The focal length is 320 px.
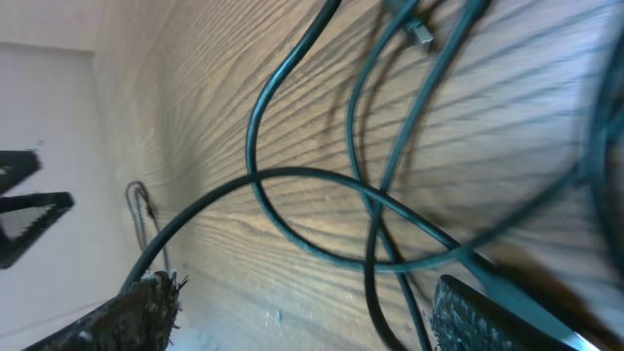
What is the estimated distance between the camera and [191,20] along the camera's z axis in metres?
0.285

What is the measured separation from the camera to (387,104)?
139mm

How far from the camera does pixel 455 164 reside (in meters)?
0.120

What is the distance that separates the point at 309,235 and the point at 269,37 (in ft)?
0.417

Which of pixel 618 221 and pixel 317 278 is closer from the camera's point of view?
pixel 618 221

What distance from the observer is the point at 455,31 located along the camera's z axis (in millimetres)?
112

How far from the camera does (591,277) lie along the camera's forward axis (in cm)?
9.4

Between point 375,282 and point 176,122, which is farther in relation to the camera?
point 176,122

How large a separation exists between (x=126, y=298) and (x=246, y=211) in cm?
18.9

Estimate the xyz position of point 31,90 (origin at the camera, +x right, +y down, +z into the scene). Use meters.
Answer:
(-0.643, -0.195, 0.726)

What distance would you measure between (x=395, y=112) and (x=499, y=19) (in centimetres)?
4.9

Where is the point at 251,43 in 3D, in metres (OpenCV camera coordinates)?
(-0.040, -0.089, 0.215)

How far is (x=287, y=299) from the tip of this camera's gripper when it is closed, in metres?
0.152

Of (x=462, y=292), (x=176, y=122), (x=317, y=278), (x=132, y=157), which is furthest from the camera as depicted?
(x=132, y=157)

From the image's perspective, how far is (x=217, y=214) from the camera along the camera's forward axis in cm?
30.9

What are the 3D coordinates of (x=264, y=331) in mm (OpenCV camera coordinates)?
(-38, 136, 272)

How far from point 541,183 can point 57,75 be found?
977 mm

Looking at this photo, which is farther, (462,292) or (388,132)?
(388,132)

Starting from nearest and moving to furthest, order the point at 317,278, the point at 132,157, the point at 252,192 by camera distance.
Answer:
the point at 317,278
the point at 252,192
the point at 132,157

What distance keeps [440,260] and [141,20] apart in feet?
1.478

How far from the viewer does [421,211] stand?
135mm

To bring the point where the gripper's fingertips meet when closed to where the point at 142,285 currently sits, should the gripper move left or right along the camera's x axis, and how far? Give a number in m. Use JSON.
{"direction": "left", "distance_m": 0.041}

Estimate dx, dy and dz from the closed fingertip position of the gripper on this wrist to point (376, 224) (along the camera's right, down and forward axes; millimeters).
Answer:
(33, -10, 58)

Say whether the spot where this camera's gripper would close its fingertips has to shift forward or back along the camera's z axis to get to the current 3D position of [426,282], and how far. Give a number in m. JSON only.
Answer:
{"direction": "forward", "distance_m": 0.044}

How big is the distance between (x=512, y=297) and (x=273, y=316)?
0.626ft

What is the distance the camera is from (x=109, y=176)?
82.4 centimetres

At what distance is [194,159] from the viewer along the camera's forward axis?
0.334 meters
